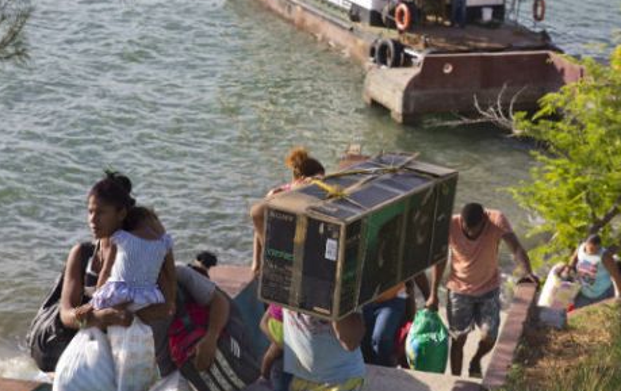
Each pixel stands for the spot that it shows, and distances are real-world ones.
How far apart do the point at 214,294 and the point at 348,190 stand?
2.62 ft

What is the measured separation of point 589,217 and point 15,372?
613 cm

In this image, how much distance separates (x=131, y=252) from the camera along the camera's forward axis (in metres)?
5.17

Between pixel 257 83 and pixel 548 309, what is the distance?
17989 millimetres

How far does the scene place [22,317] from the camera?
48.3 feet

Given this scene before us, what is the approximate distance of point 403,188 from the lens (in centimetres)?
602

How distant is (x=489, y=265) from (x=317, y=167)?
6.31 ft

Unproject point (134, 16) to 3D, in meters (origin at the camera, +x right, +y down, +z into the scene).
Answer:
(-4.26, -4.32, 30.11)

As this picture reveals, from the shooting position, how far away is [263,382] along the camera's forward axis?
740 centimetres

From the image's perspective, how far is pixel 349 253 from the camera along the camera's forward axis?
5.51 meters

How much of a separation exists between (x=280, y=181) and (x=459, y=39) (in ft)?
21.3

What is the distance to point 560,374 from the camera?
21.5 feet

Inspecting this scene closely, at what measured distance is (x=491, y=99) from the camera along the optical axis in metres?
23.1

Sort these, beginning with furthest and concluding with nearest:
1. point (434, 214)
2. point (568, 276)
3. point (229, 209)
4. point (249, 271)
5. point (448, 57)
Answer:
point (448, 57) → point (229, 209) → point (568, 276) → point (249, 271) → point (434, 214)

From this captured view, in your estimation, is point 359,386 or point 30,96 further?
point 30,96

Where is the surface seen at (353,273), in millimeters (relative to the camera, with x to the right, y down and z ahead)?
(192, 347, 5515)

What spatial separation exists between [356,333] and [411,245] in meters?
0.86

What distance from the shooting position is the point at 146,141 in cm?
2184

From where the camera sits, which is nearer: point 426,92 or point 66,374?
point 66,374

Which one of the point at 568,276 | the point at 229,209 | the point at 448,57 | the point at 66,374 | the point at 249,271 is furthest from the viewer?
the point at 448,57

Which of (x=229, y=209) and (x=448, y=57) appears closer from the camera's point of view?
(x=229, y=209)

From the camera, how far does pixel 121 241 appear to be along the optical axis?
517 cm

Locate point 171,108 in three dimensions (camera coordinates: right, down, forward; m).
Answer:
(-2.66, -1.65, 23.77)
